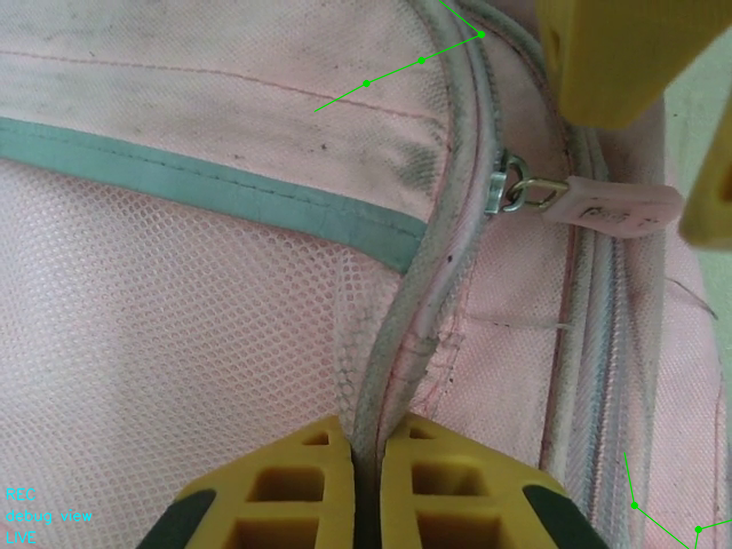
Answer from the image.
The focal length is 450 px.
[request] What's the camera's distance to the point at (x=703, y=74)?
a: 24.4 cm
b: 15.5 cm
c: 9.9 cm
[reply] b
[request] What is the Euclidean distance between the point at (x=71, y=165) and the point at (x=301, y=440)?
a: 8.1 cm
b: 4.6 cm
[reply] a
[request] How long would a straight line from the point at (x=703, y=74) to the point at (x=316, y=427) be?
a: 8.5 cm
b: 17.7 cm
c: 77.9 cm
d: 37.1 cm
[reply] b
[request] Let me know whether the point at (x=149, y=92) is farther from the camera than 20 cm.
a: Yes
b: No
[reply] b
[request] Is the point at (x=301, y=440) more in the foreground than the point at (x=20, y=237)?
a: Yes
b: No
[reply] a
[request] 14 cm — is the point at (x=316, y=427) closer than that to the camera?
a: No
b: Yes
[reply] b
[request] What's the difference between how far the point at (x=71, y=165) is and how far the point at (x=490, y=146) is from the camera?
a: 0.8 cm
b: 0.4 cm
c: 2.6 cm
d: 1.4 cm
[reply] c
